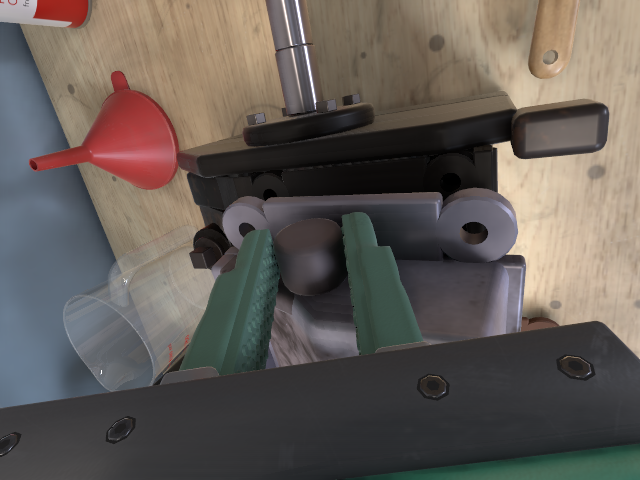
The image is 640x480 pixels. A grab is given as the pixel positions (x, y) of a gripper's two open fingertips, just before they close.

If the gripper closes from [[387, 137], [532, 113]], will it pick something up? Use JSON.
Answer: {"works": false, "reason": "finger_hits_object"}

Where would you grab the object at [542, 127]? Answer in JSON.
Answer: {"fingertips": [[547, 168], [550, 74]]}

